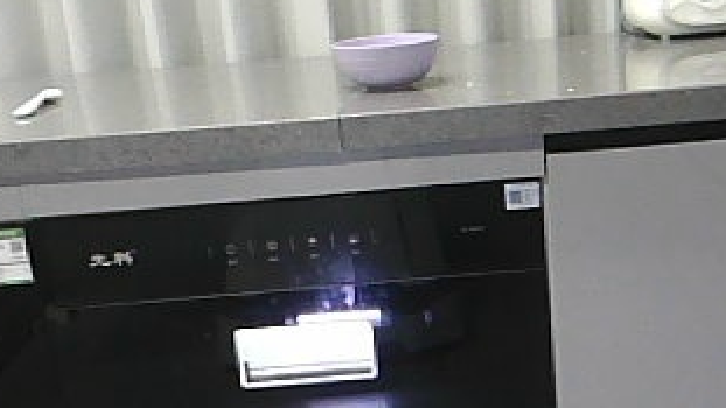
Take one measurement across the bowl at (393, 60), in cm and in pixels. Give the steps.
Real size ~ 12.1 cm
Endpoints: (336, 67), (434, 56)
Size in the image = sqrt((434 - 336)**2 + (67 - 56)**2) = 99 px
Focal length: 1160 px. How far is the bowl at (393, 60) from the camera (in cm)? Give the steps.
Distance from the camera = focal length * real size / size in the image = 1160 * 12.1 / 99 = 141.8 cm
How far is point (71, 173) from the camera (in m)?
1.303
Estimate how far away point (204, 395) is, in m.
1.410
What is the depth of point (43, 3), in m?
1.916
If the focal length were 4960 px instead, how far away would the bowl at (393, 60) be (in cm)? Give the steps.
Distance from the camera = focal length * real size / size in the image = 4960 * 12.1 / 99 = 606.2 cm
